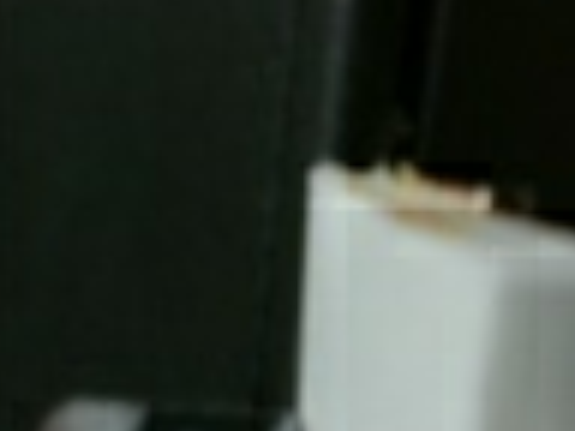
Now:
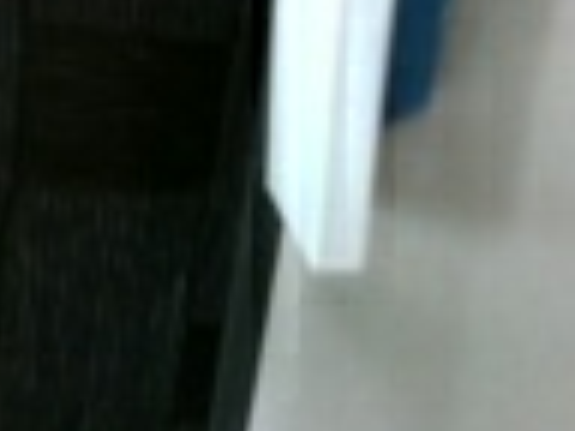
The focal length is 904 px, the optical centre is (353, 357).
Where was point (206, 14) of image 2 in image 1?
out of view
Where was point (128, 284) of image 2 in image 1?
out of view
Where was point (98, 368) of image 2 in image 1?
out of view
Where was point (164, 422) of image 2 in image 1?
out of view
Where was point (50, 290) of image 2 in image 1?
out of view
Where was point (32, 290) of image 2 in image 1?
out of view
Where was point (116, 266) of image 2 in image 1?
out of view
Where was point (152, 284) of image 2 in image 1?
out of view
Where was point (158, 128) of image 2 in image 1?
out of view
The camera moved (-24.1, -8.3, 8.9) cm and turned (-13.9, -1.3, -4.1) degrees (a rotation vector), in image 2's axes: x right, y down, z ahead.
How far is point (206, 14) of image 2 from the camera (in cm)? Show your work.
Same point in image 1: out of view, so can't triangulate
Depth ≈ 15.6 cm
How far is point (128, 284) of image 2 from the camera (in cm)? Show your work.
Same point in image 1: out of view, so can't triangulate
Depth ≈ 18.1 cm
